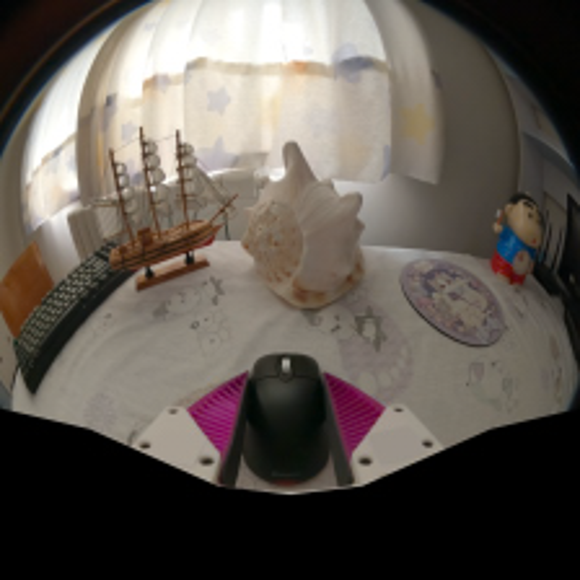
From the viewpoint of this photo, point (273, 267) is 297 millimeters away.
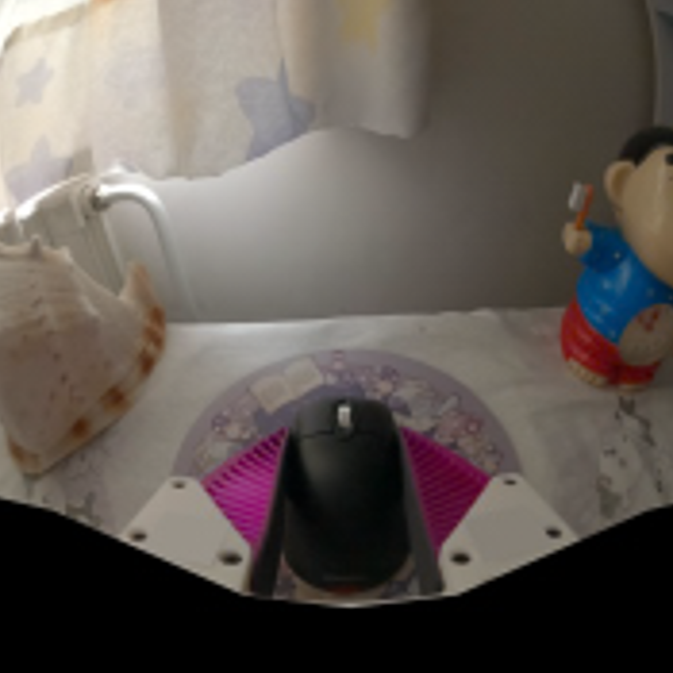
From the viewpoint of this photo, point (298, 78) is 302 millimeters away.
